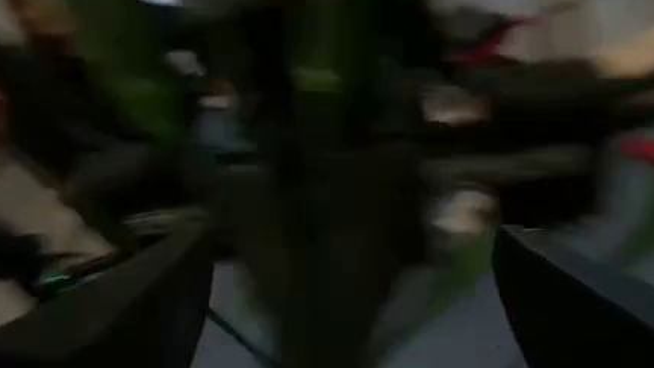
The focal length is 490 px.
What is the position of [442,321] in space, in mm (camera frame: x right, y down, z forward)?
(107, 128, 468)

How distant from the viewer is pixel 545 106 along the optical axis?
0.16 metres

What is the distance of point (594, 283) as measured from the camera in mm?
78

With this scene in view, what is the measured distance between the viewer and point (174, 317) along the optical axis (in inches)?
3.35

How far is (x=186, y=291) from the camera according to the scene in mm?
90

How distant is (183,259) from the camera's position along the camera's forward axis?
3.49 inches

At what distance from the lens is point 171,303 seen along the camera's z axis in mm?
83

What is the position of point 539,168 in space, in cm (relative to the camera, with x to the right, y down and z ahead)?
(6.8, -0.5, 16.1)

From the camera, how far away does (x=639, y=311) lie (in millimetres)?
69

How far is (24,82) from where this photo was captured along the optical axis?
1.665 ft

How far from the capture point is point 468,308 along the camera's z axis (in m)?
0.47

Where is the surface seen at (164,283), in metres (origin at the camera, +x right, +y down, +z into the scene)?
(-0.026, 0.016, 0.079)

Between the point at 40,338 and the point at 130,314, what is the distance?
0.48 inches
